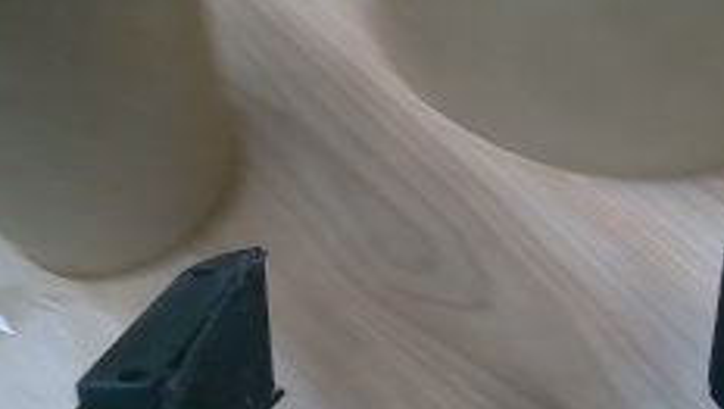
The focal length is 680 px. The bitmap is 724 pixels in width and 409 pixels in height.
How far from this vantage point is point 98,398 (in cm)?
6.5

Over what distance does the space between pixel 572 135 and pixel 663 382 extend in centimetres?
5.3

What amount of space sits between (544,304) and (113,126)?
8.6 centimetres

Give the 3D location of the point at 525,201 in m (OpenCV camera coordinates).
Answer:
(0.037, -0.001, 0.148)

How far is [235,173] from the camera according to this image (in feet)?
0.52

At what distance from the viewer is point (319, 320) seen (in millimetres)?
138

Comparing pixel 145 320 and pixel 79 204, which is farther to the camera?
pixel 79 204

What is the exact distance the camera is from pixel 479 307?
13.5 cm

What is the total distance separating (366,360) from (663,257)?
65 mm

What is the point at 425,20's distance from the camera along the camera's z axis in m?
0.14

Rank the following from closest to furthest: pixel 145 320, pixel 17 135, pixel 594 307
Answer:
pixel 145 320
pixel 17 135
pixel 594 307

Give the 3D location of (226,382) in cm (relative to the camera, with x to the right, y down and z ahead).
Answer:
(-1.6, 2.1, 8.0)

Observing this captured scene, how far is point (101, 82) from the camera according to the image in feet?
0.35

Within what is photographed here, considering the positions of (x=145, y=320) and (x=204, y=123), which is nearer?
(x=145, y=320)

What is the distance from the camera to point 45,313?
0.473 ft

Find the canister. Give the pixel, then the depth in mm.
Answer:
[678,7], 108 mm

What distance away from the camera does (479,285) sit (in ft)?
0.45

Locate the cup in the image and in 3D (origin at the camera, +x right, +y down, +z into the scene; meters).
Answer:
(7,67), at (-0.047, -0.018, 0.096)
